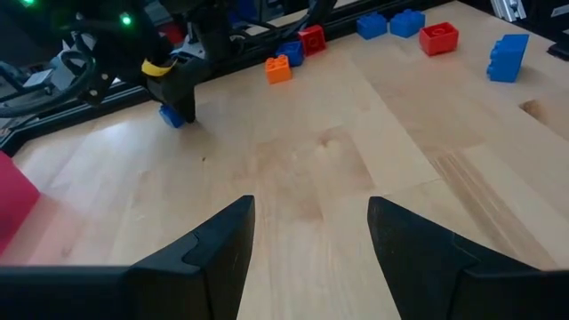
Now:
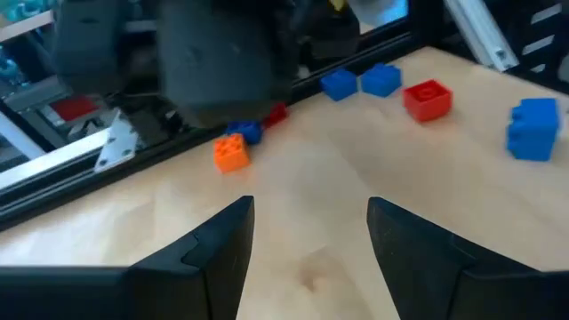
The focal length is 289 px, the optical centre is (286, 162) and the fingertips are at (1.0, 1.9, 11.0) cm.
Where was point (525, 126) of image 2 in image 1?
[500, 54]
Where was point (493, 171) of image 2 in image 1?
[472, 87]
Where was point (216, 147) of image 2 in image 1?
[267, 62]
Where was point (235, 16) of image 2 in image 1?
out of view
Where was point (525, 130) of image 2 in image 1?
[500, 57]
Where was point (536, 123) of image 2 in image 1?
[509, 51]
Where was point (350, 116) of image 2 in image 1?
[376, 51]
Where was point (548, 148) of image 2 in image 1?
[515, 72]
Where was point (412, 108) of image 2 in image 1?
[425, 44]
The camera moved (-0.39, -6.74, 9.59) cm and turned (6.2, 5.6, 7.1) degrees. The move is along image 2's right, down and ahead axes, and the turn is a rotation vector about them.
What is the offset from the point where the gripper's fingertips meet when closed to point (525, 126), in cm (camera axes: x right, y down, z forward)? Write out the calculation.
Match in image 1: (500, 54)
Lens distortion: small
Corrected for the turn = (500, 54) rotated by (-6.2, -5.6, -7.1) degrees = (441, 72)
Shift in x = 441 − 525 = -84 px
Pixels from centre = 441 − 286 = 155 px
Depth = (focal length × move right − pixels from centre × move ahead) / shift = (289 × (-0.39) − 155 × 9.59) / (-84) = (-112.71 − 1486.45) / (-84) = -1599.16 / (-84) = 19.0 cm
Right of the camera ≈ 15.9 cm
Down from the camera ≈ -2.4 cm
From the fingertips = (right, down, depth) − fingertips = (15.9, -2.4, 19.0) − (1.0, 1.9, 11.0) = (14.9, -4.3, 8.0) cm
Would closing now pinch that exact spot? no
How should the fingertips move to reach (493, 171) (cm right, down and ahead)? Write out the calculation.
Match in image 1: (472, 87)
Lens distortion: small
Corrected for the turn = (472, 87) rotated by (-6.2, -5.6, -7.1) degrees = (423, 104)
Shift in x = 423 − 493 = -70 px
Pixels from centre = 423 − 286 = 137 px
Depth = (focal length × move right − pixels from centre × move ahead) / shift = (289 × (-0.39) − 137 × 9.59) / (-70) = (-112.71 − 1313.83) / (-70) = -1426.54 / (-70) = 20.4 cm
Right of the camera ≈ 14.8 cm
Down from the camera ≈ 0.6 cm
From the fingertips = (right, down, depth) − fingertips = (14.8, 0.6, 20.4) − (1.0, 1.9, 11.0) = (13.8, -1.3, 9.4) cm
Would closing now pinch that exact spot? no
